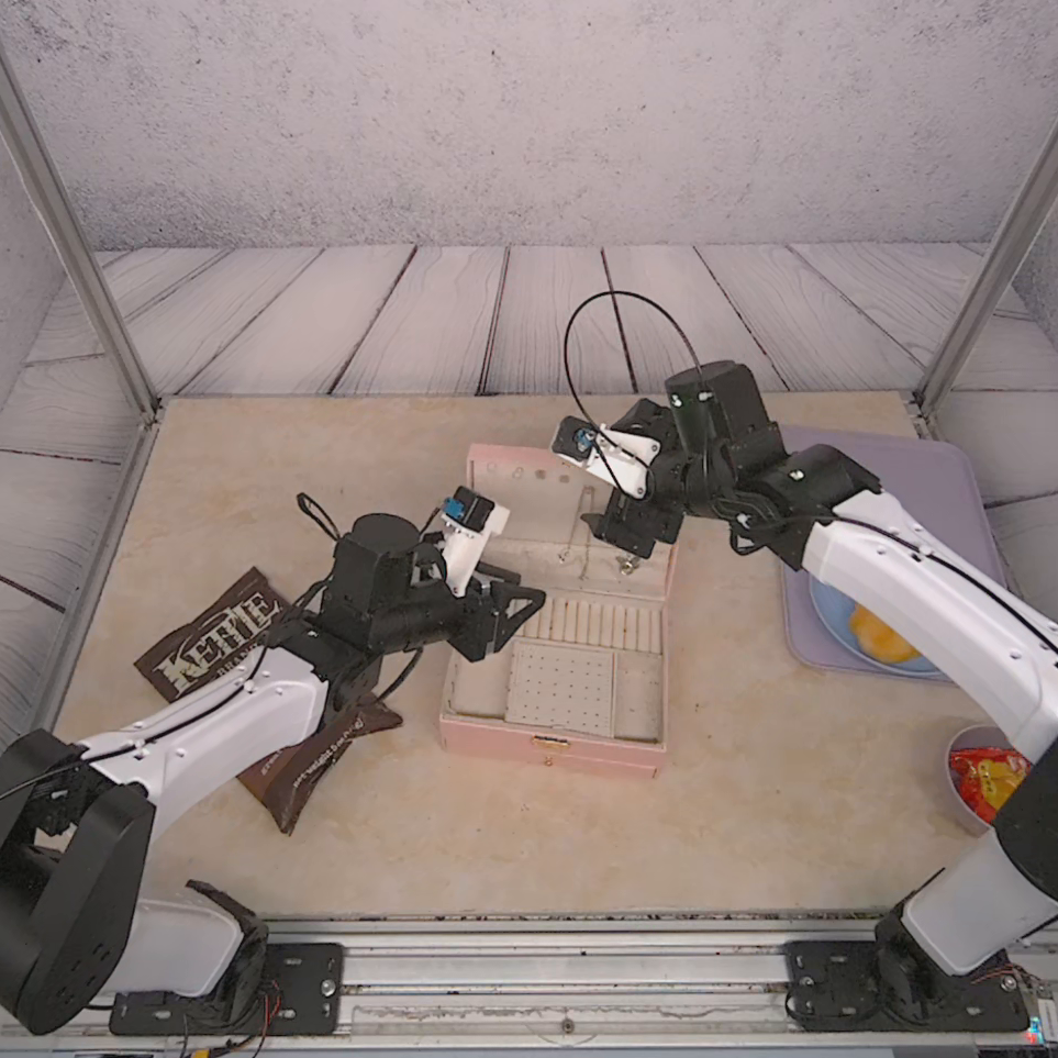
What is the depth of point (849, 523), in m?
0.545
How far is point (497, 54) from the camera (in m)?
0.902
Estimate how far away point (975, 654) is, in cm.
48.3
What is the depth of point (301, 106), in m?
0.944
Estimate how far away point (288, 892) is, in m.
0.814
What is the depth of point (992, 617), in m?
0.486
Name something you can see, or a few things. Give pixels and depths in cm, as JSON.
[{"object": "aluminium base rail", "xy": [410, 989], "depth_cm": 75.7}]
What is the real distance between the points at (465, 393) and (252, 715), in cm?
77.8
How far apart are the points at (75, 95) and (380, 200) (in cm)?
35.4
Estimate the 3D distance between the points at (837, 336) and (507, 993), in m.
0.925
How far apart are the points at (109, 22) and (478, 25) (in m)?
0.387
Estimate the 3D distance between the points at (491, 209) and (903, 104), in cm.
48.3
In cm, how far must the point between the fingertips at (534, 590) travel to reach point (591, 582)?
13.5
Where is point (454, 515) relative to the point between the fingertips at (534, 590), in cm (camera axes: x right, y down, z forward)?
-7.5, -8.0, -8.9
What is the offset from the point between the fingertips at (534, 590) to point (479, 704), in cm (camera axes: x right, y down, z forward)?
-5.5, 12.9, 5.6
